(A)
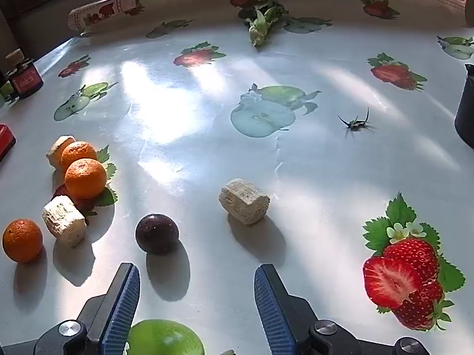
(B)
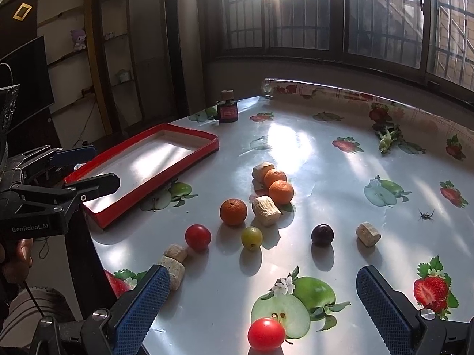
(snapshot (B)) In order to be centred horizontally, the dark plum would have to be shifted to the left.
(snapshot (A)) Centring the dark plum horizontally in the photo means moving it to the right.
